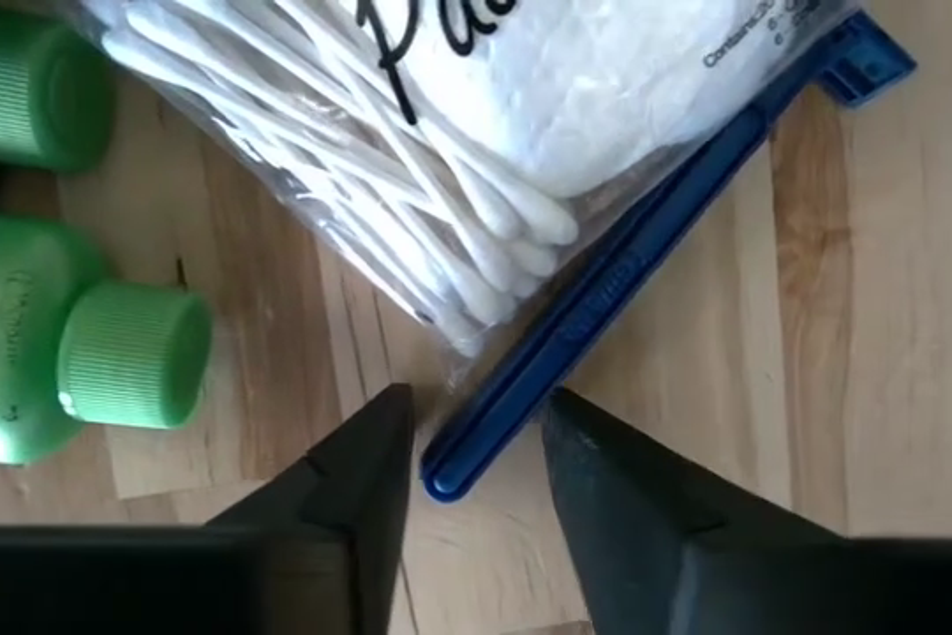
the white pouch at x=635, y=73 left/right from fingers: Right 2 centimeters.
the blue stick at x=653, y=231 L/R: Right.
